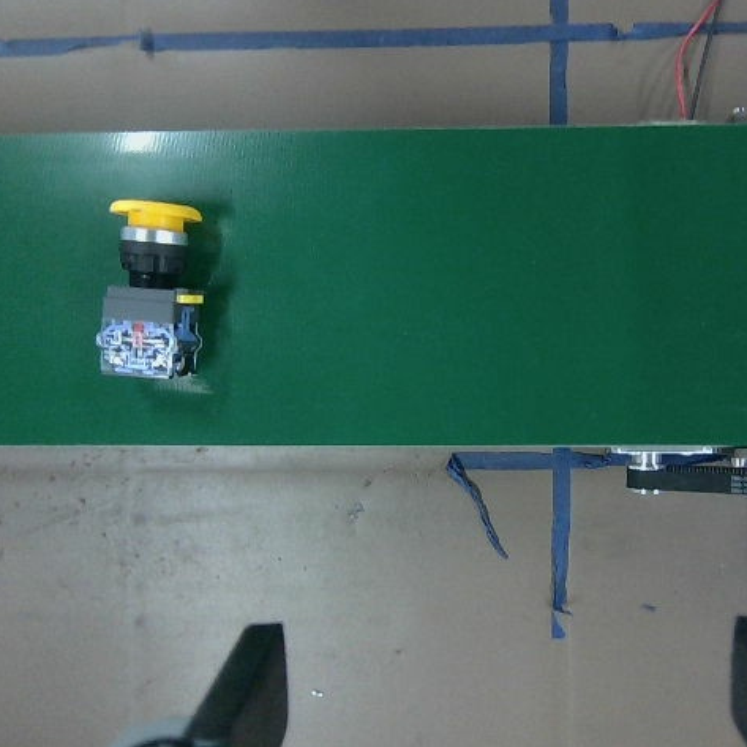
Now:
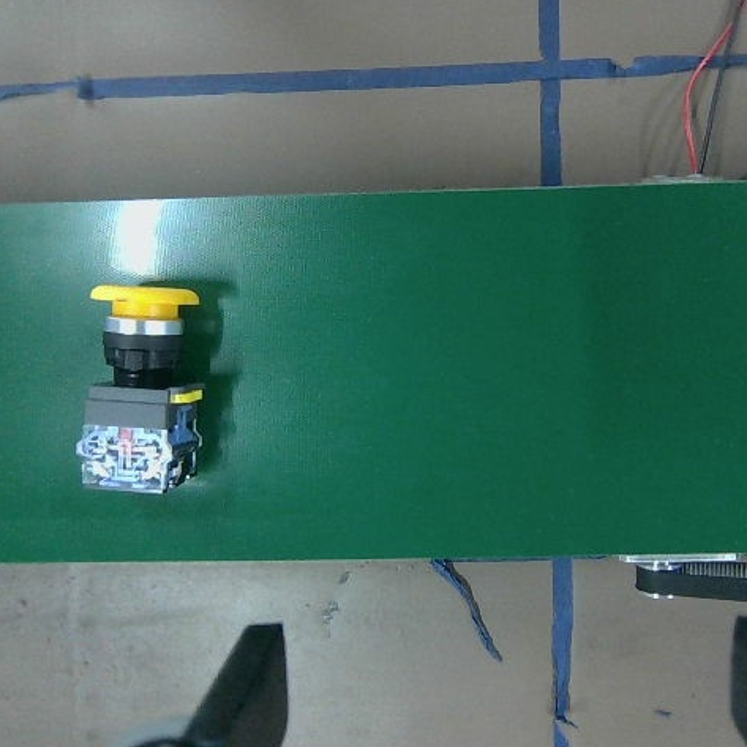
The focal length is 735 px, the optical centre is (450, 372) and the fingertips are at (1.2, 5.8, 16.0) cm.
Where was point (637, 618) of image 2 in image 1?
[626, 521]
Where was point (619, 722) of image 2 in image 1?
[610, 615]
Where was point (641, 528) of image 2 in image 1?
[633, 422]
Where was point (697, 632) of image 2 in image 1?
[679, 534]
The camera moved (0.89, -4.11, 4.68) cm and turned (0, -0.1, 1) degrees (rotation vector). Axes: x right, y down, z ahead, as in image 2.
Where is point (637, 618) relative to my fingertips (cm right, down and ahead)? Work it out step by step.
In image 1: (626, 521)
Lens distortion: small
Corrected for the turn = (626, 521) rotated by (0, 0.1, -1) degrees = (630, 518)
Disparity in y = 518 - 618 = -100 px
Pixels from centre = 518 - 372 = 146 px
Depth = (focal length * move down - pixels from centre * move ahead) / disparity = (735 * (-4.11) - 146 * 4.68) / (-100) = (-3020.85 - 683.28) / (-100) = -3704.13 / (-100) = 37.0 cm
Right of the camera = (x - centre x) * depth / focal length = (637 - 450) * 37.0 / 735 = 9.4 cm
Down from the camera = (y - centre y) * depth / focal length = (618 - 372) * 37.0 / 735 = 12.4 cm
Offset = (right, down, depth) - fingertips = (9.4, 12.4, 37.0) - (1.2, 5.8, 16.0) = (8.2, 6.6, 21.0) cm
Between the fingers? no
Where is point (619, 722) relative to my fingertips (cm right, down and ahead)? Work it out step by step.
In image 1: (610, 615)
Lens distortion: small
Corrected for the turn = (610, 615) rotated by (0, 0.1, -1) degrees = (616, 612)
Disparity in y = 612 - 722 = -110 px
Pixels from centre = 612 - 372 = 240 px
Depth = (focal length * move down - pixels from centre * move ahead) / disparity = (735 * (-4.11) - 240 * 4.68) / (-110) = (-3020.85 - 1123.2) / (-110) = -4144.05 / (-110) = 37.7 cm
Right of the camera = (x - centre x) * depth / focal length = (619 - 450) * 37.7 / 735 = 8.7 cm
Down from the camera = (y - centre y) * depth / focal length = (722 - 372) * 37.7 / 735 = 18.0 cm
Offset = (right, down, depth) - fingertips = (8.7, 18.0, 37.7) - (1.2, 5.8, 16.0) = (7.5, 12.2, 21.7) cm
Between the fingers? no
